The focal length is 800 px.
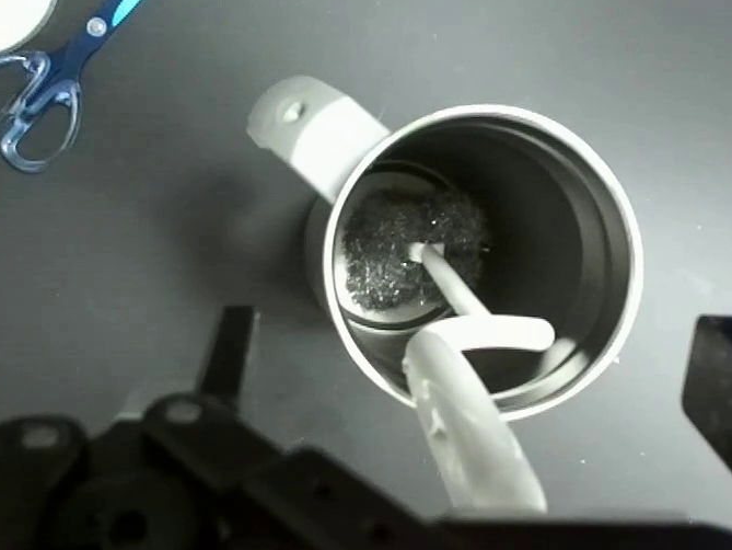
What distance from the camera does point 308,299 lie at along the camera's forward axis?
1.458 feet

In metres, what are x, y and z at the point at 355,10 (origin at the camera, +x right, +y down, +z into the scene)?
(-0.006, -0.145, 0.437)

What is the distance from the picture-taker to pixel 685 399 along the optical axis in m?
0.167

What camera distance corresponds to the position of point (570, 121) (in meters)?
0.450

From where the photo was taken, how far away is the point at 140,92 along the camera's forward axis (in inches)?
16.94

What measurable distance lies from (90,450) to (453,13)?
1.248 feet

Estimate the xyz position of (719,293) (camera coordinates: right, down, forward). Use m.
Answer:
(0.198, 0.010, 0.463)

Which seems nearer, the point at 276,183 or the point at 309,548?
the point at 309,548

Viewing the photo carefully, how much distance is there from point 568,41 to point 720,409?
1.102 feet

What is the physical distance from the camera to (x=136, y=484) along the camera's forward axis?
111 millimetres

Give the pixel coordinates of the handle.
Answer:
[480,432]

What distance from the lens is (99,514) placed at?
11.0cm

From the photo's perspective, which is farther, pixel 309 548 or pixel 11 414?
pixel 11 414

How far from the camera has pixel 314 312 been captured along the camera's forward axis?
0.445 m

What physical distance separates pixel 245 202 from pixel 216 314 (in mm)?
65

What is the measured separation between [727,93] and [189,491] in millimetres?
436

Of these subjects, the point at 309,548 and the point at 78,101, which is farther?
the point at 78,101

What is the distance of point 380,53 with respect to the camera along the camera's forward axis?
43.9cm
